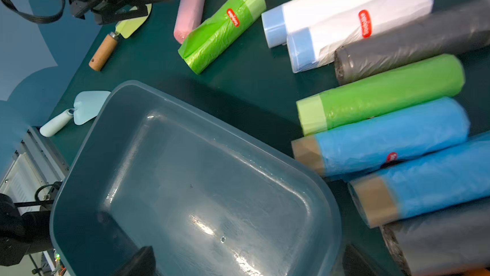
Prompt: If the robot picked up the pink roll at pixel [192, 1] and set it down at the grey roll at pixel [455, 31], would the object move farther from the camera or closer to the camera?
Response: closer

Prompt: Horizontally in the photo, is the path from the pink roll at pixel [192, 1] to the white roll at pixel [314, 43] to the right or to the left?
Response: right

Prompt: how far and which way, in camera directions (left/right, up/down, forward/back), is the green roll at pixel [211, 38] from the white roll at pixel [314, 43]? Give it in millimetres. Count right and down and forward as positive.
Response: (-134, -42, 68)

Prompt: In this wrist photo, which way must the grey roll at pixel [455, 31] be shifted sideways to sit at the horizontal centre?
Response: left

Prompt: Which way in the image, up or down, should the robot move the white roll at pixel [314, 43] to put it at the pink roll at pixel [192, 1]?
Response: up

